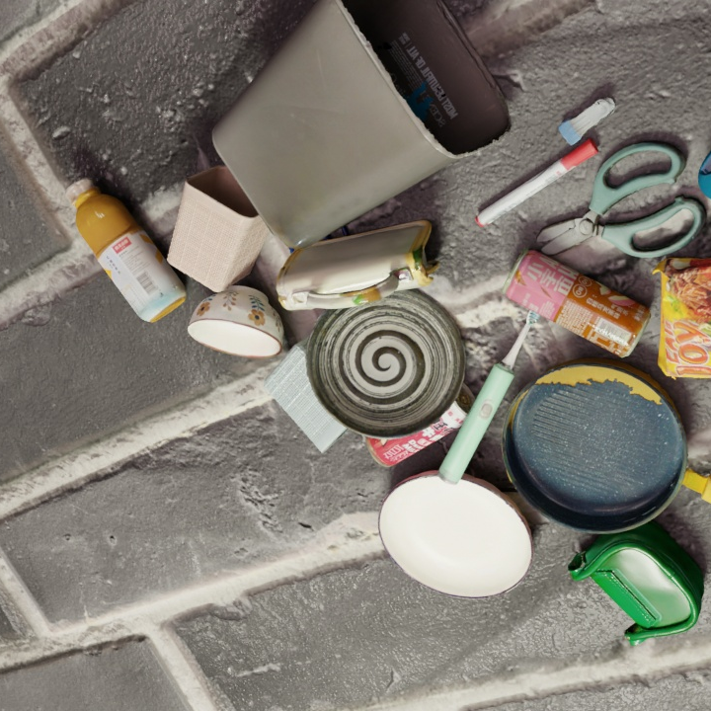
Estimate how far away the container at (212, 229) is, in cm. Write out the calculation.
Edge pixels: (227, 168), (175, 268)
Real span across the line of sight ≈ 13.1 cm
Span in the image = sqrt((227 - 175)^2 + (268 - 168)^2) = 113 px
Focal length ≈ 910 px
Distance = focal length * real span / span in the image = 910 * 13.1 / 113 = 105.5 cm
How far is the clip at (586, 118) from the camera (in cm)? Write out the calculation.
Edge pixels: (563, 138), (611, 97)
Real span across the line of sight ≈ 6.3 cm
Span in the image = sqrt((611 - 563)^2 + (138 - 97)^2) = 63 px
Distance = focal length * real span / span in the image = 910 * 6.3 / 63 = 91.0 cm
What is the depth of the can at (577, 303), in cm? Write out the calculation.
Edge pixels: (511, 271), (640, 336)
Real span across the line of sight ≈ 15.0 cm
Span in the image = sqrt((640 - 511)^2 + (336 - 271)^2) = 144 px
Distance = focal length * real span / span in the image = 910 * 15.0 / 144 = 94.8 cm
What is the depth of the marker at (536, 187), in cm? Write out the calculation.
Edge pixels: (476, 223), (595, 143)
Real span across the line of sight ≈ 14.8 cm
Span in the image = sqrt((595 - 476)^2 + (223 - 143)^2) = 143 px
Distance = focal length * real span / span in the image = 910 * 14.8 / 143 = 94.2 cm
